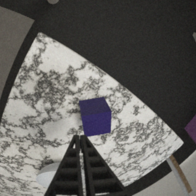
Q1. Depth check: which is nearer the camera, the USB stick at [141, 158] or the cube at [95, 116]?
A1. cube

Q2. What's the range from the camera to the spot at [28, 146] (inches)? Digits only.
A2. 12.1

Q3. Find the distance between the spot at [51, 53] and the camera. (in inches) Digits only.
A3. 8.2

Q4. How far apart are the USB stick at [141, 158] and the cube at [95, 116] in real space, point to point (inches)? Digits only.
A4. 14.3

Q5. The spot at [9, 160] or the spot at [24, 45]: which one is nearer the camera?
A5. spot at [9, 160]

